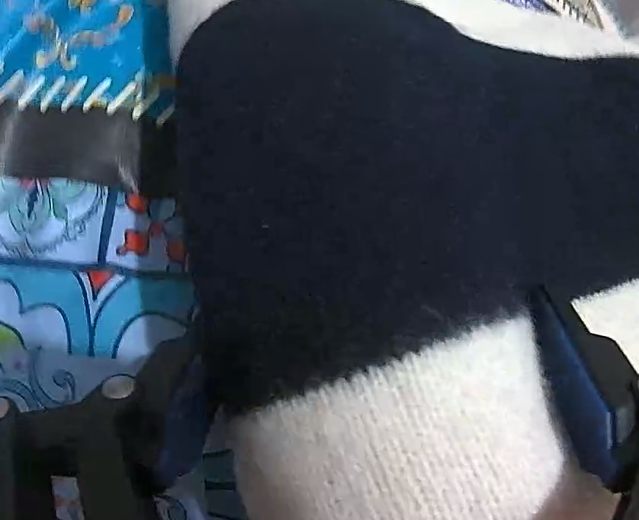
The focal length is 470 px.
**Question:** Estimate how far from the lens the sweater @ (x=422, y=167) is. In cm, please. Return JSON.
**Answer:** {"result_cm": 9.6}

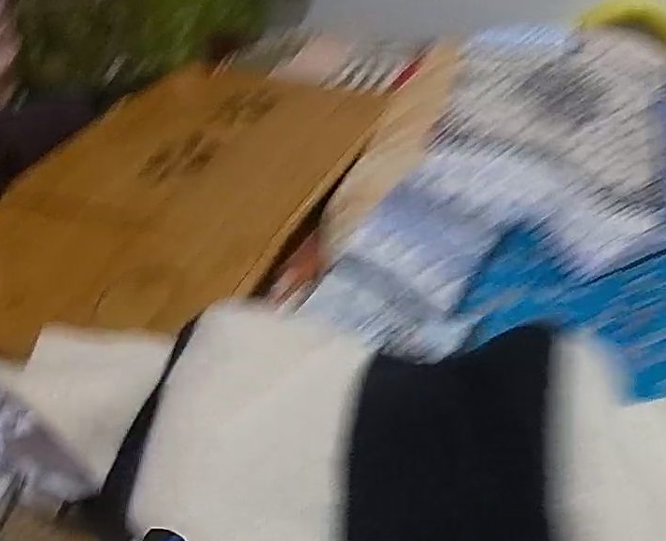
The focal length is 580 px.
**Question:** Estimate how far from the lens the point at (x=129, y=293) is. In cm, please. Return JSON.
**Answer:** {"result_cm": 40.9}

